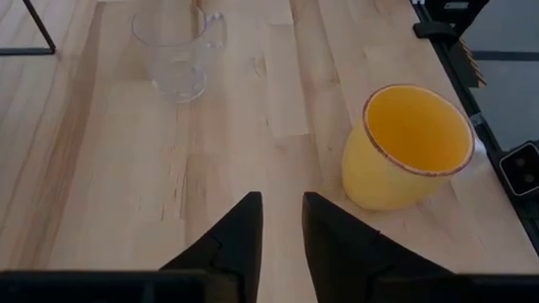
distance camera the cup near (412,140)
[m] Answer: 0.305
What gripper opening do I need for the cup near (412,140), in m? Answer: 0.115
